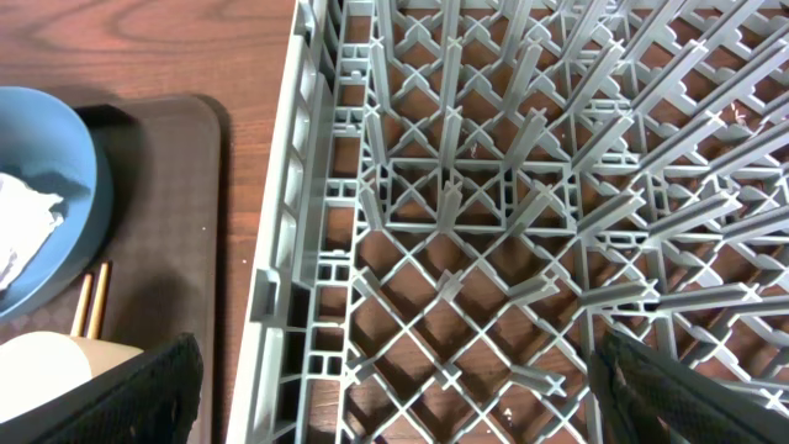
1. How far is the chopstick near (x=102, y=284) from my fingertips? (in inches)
12.8 in
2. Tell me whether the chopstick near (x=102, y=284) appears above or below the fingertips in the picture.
above
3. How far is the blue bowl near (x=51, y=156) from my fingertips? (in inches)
15.7 in
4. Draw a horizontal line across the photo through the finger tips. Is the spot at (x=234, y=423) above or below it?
below
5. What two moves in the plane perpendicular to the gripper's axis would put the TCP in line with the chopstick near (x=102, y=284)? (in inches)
left 9.2 in and down 4.3 in
